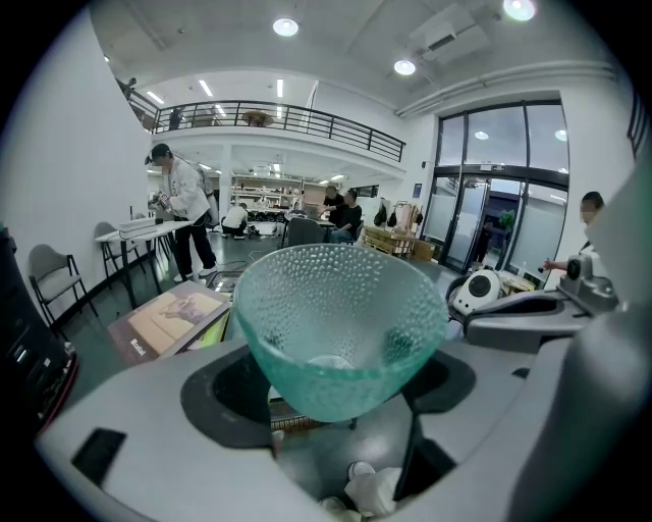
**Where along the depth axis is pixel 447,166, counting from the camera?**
around 3.27 m

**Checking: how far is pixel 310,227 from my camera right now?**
around 1.65 m

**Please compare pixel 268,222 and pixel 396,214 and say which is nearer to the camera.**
pixel 268,222

